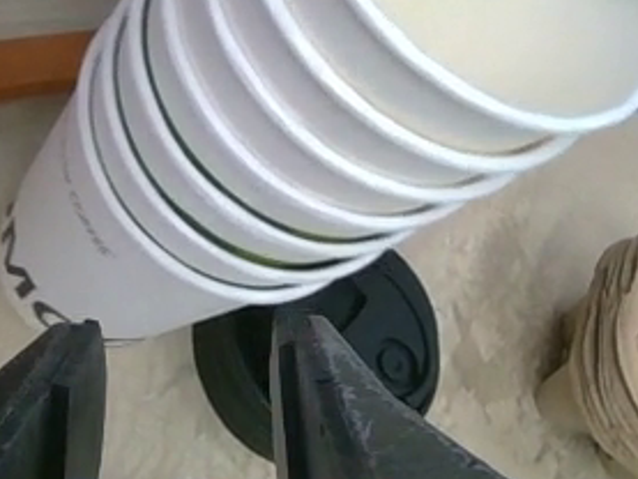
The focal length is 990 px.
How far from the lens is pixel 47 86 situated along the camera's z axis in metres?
0.33

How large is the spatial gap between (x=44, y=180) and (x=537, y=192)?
0.28 meters

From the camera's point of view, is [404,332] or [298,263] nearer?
[298,263]

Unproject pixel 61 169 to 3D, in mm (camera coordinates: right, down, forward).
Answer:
(-68, -18, 254)

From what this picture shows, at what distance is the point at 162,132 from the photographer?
0.672 ft

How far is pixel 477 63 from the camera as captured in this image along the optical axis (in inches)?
8.40

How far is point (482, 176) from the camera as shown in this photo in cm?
18.5

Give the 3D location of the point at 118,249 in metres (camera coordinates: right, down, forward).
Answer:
(-0.050, 0.002, 0.241)

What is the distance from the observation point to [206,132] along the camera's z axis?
19.3cm

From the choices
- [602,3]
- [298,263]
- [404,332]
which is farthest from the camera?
[404,332]

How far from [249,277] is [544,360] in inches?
10.09

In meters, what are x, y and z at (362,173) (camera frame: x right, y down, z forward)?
(0.008, -0.012, 0.182)

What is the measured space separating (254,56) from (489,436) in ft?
0.93

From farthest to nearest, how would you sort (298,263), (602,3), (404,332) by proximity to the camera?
(404,332) > (298,263) > (602,3)

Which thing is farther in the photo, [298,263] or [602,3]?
[298,263]

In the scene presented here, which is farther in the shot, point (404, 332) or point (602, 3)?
point (404, 332)

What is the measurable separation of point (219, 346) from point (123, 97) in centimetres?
13.8

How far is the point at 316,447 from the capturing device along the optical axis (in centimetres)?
10.2

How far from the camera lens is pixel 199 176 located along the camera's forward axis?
204mm

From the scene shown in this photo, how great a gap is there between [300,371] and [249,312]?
0.709 ft

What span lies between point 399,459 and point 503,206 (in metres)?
0.39

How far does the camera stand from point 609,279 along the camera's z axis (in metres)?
0.41

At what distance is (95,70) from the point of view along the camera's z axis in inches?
9.31
